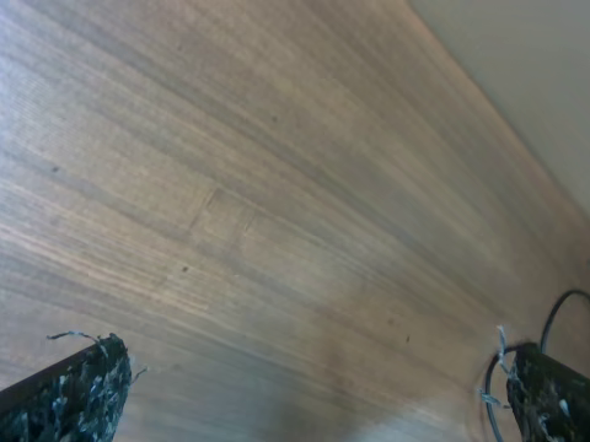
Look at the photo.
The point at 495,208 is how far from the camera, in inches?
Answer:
19.2 in
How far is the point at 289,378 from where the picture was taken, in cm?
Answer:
33.6 cm
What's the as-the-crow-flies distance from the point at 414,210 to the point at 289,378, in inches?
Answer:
8.3 in
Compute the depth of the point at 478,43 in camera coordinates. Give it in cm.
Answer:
42.6 cm
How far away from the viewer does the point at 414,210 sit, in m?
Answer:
0.414 m
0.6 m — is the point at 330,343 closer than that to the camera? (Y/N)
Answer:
Y
